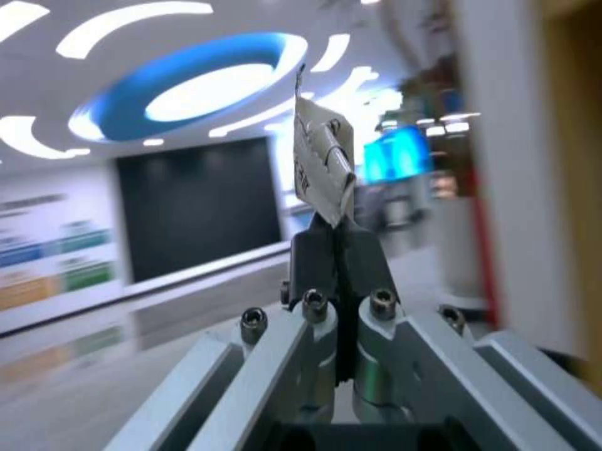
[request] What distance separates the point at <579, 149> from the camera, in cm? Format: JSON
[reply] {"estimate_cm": 37.1}
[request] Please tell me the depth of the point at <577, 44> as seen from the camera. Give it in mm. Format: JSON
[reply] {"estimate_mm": 365}
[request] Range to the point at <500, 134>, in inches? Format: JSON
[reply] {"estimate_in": 41.5}
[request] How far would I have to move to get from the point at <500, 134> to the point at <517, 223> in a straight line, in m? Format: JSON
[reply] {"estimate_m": 0.240}
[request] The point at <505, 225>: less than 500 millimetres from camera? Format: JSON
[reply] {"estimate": false}
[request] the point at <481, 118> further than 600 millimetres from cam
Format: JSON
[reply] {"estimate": true}
